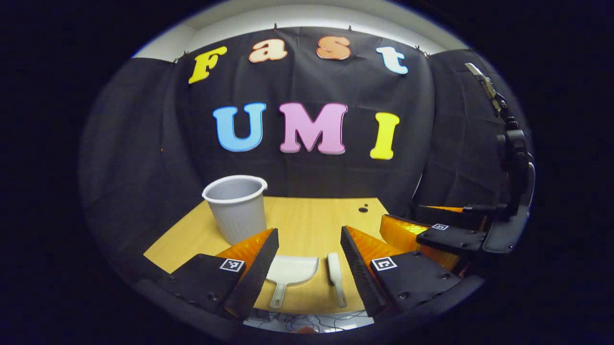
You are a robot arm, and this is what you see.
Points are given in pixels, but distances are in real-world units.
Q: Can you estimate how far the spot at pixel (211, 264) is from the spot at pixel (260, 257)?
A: It comes to 0.039 m.
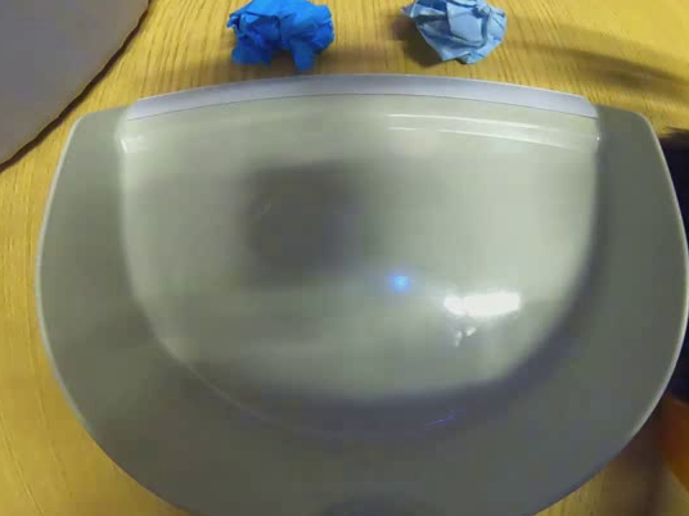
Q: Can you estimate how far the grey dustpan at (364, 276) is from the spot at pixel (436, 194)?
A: It comes to 0.039 m.
